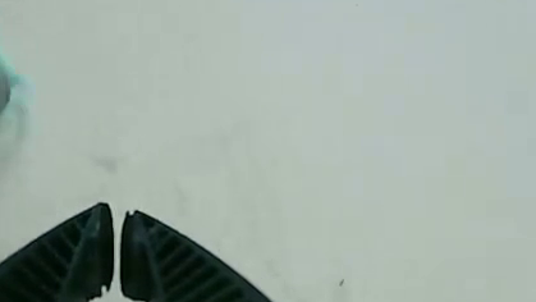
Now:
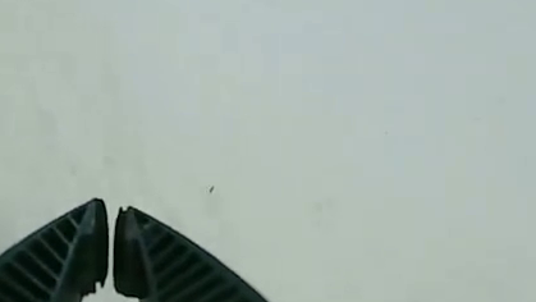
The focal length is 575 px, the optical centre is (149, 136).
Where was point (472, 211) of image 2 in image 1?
out of view
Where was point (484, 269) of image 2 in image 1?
out of view
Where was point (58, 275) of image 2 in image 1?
on the gripper
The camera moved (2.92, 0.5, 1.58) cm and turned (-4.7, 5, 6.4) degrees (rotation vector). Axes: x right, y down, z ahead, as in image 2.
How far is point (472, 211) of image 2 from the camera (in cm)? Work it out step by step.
Match in image 1: out of view, so can't triangulate
Depth ≈ 19.6 cm
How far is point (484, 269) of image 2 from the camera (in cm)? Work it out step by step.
Match in image 1: out of view, so can't triangulate
Depth ≈ 18.8 cm
